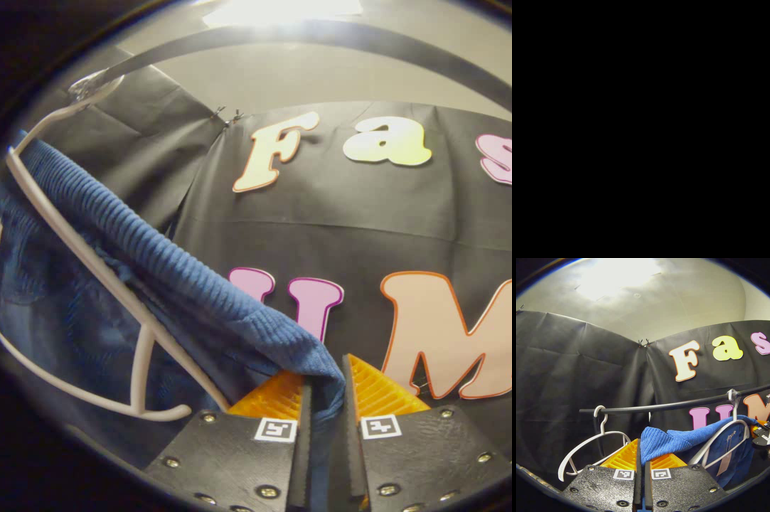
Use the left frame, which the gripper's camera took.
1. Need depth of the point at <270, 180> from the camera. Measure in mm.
around 610 mm
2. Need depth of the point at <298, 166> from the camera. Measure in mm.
around 577 mm
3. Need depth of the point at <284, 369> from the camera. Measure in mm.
around 114 mm
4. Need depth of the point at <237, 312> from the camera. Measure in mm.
around 107 mm
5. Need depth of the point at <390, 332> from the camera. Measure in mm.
around 317 mm
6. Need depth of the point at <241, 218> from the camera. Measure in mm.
around 617 mm
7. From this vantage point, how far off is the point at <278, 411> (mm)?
around 76 mm
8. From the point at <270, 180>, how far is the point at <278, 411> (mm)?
around 620 mm
